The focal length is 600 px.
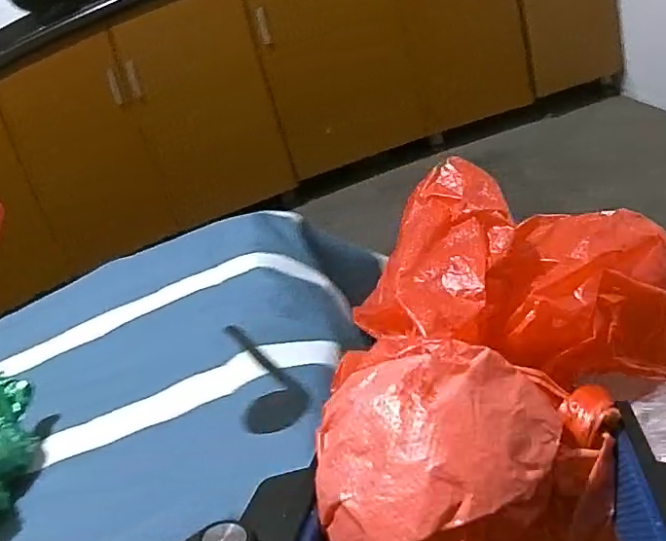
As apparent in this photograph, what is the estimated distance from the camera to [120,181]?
167.5 centimetres

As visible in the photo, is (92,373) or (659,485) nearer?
(659,485)

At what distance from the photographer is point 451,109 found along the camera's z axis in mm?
1798

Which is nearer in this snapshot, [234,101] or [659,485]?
[659,485]

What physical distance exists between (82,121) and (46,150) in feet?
0.460

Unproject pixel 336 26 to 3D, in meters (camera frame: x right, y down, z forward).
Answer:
(-0.016, -0.683, 1.609)

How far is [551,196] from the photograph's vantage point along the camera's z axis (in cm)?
143.9

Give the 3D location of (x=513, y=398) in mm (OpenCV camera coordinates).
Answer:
(28, 21, 92)

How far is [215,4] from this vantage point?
151.3 centimetres

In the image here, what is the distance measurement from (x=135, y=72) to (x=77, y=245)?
540mm

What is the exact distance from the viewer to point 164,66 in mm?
1561

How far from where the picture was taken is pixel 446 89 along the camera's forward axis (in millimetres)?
1761

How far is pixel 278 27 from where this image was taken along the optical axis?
1580mm

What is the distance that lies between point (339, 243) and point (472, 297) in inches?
21.42

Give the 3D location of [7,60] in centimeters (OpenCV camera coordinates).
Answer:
(-95.3, -56.3, 144.3)

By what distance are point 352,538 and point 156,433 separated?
27.5 centimetres

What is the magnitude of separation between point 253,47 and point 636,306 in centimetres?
163.1

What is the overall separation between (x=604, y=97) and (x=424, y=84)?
2.283 ft

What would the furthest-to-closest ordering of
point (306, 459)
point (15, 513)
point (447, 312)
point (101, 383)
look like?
point (101, 383) → point (15, 513) → point (306, 459) → point (447, 312)

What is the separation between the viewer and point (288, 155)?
69.11 inches

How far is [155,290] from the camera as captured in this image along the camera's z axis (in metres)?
0.487

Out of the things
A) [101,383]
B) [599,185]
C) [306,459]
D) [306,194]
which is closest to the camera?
[306,459]

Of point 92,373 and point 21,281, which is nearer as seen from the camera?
point 92,373
